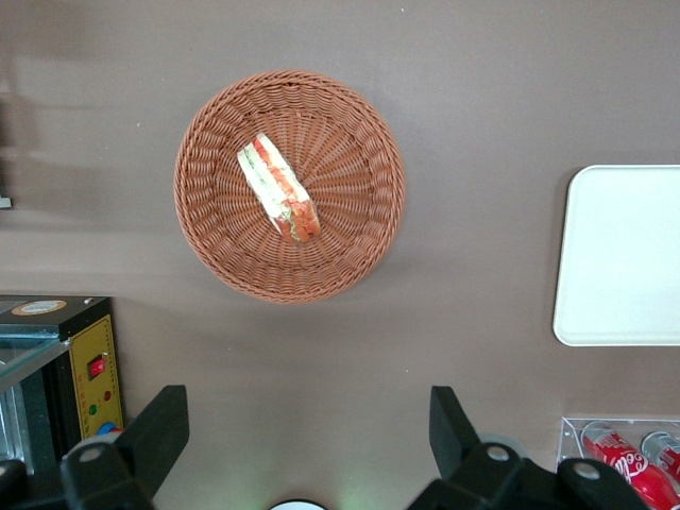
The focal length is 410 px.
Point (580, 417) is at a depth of 65.0 centimeters.
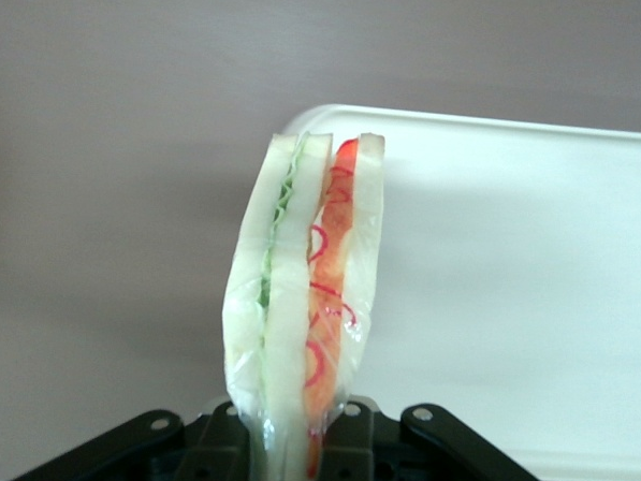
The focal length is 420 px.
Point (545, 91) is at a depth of 25.3 centimeters.
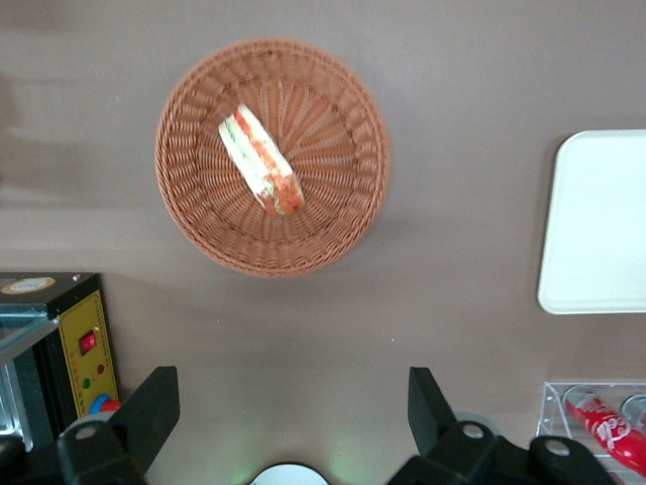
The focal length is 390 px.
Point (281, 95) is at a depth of 50.9 centimeters.
